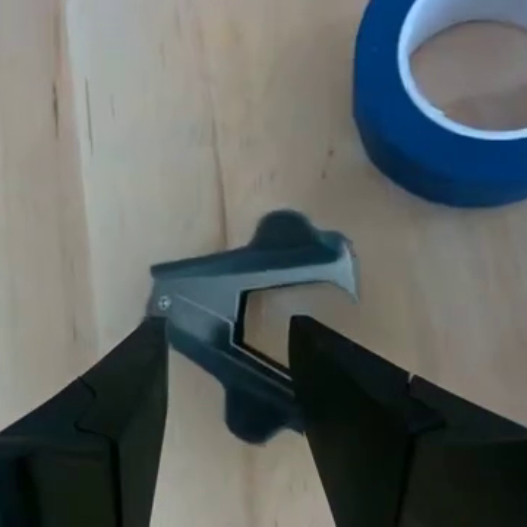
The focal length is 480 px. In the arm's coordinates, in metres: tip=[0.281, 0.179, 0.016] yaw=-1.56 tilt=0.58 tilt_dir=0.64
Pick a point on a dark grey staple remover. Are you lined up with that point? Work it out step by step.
Dark grey staple remover: pixel (205, 305)
Where the gripper would land: (247, 340)
Offset right in the image ≈ -0.011 m
Offset up in the image ≈ 0.008 m
Image right, in the arm's axes = (cos(yaw), sin(yaw)) = (cos(-1.56), sin(-1.56)) = (0.011, -1.000)
Image up, in the arm's axes = (-sin(yaw), cos(yaw)) = (1.000, 0.011)
Move = offset right × image right + offset up × image up = -0.011 × (0.011, -1.000) + 0.008 × (1.000, 0.011) = (0.008, 0.011) m
New position = tip + move = (0.281, 0.179) + (0.008, 0.011) = (0.289, 0.190) m
Length of the move = √(0.008² + 0.011²) = 0.014 m
Lined up (within 0.02 m)? 0.014 < 0.02, so yes
